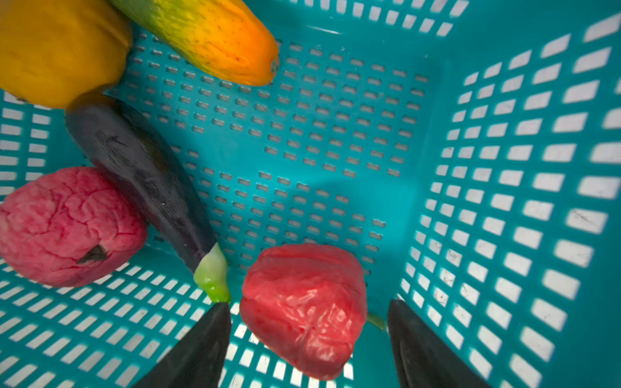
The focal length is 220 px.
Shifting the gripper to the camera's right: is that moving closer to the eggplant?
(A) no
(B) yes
A
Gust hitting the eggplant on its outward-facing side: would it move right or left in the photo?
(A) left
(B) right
B
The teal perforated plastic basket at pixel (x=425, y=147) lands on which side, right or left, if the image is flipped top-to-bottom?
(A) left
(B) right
B
